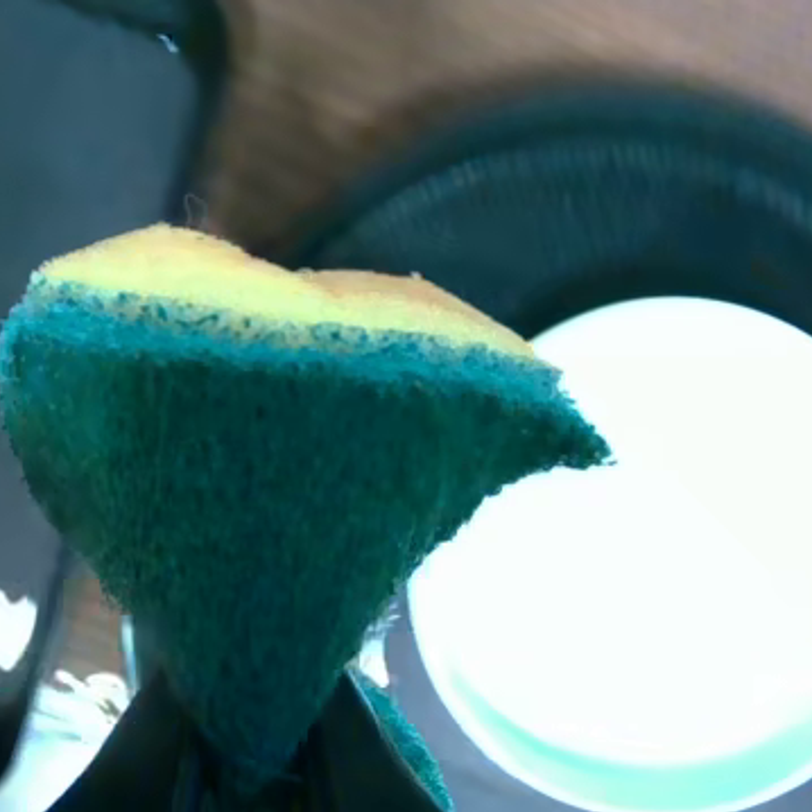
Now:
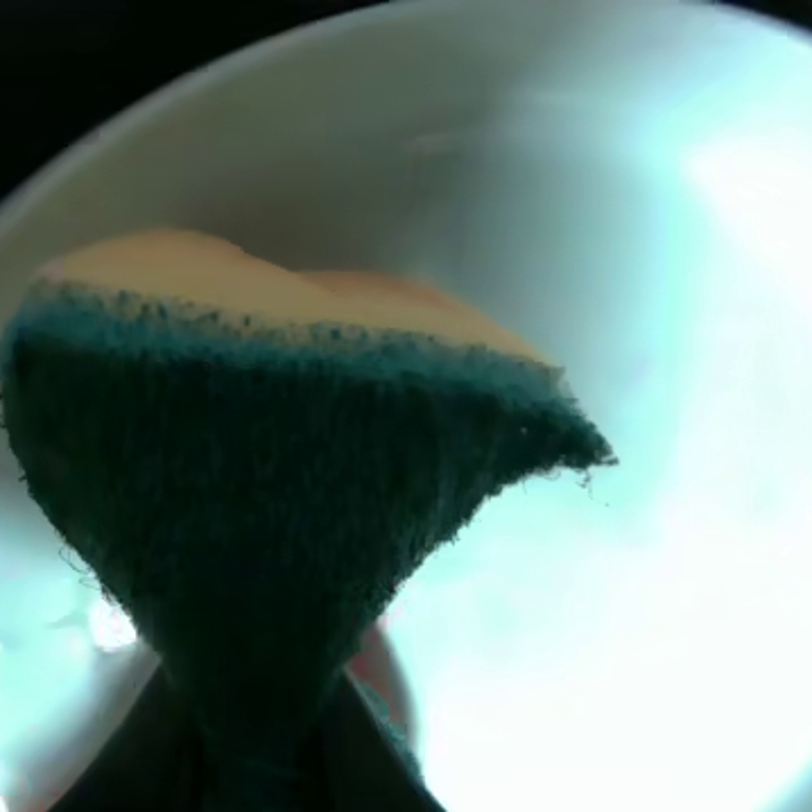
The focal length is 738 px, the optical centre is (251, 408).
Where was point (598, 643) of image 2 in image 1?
[657, 592]
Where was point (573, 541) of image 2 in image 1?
[655, 540]
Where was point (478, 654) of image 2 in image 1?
[608, 582]
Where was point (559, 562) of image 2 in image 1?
[648, 548]
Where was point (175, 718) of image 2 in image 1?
on the gripper
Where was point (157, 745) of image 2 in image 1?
on the gripper
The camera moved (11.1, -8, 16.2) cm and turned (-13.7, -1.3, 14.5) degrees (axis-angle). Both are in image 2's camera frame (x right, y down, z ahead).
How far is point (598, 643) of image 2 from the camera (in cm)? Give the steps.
Match in image 1: (657, 592)
Lens distortion: small
Corrected for the turn = (657, 592) rotated by (13.7, 1.3, -14.5) degrees = (684, 306)
Disparity in y = 306 - 643 = -337 px
Pixels from centre = 306 - 408 = -102 px
Depth = (focal length × move down - pixels from centre × move ahead) / disparity = (738 × (-8) - (-102) × 16.2) / (-337) = (-5904 - (-1652.4)) / (-337) = -4251.6 / (-337) = 12.6 cm
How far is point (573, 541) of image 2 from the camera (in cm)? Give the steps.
Match in image 1: (655, 540)
Lens distortion: small
Corrected for the turn = (655, 540) rotated by (13.7, 1.3, -14.5) degrees = (676, 256)
Disparity in y = 256 - 541 = -285 px
Pixels from centre = 256 - 408 = -152 px
Depth = (focal length × move down - pixels from centre × move ahead) / disparity = (738 × (-8) - (-152) × 16.2) / (-285) = (-5904 - (-2462.4)) / (-285) = -3441.6 / (-285) = 12.1 cm
